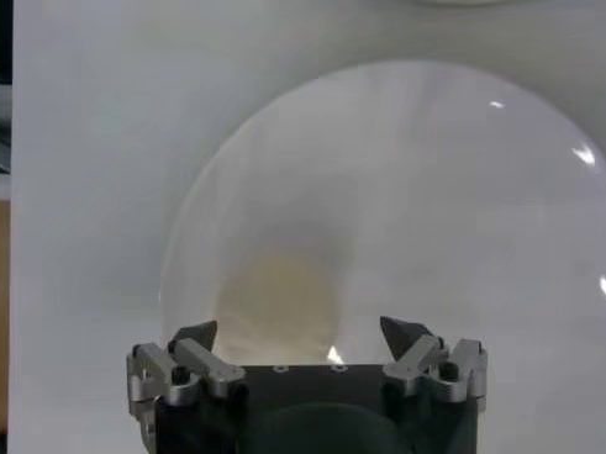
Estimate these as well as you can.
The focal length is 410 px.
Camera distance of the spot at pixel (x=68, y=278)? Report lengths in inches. 10.5 inches.
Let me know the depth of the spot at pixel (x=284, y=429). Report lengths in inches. About 4.9 inches from the camera.
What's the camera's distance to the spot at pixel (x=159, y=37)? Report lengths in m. Looks like 0.264 metres.
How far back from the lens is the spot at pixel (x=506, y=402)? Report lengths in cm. Approximately 28.2 centimetres.
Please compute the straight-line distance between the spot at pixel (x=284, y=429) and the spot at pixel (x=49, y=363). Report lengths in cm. They're about 22.5 centimetres apart.
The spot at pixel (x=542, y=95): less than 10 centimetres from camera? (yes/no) No
